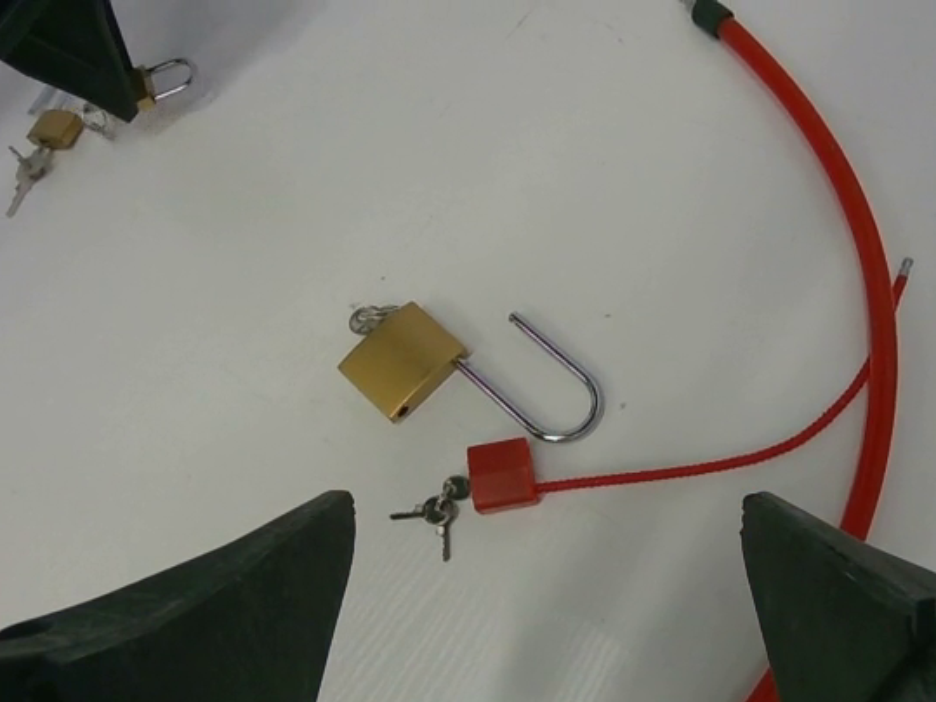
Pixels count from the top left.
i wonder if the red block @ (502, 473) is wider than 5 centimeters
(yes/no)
No
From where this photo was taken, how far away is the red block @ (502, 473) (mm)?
337
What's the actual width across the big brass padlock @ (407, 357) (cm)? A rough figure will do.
6
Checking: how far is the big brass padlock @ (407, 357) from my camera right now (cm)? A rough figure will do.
37
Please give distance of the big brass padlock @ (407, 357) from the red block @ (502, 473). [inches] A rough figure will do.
3
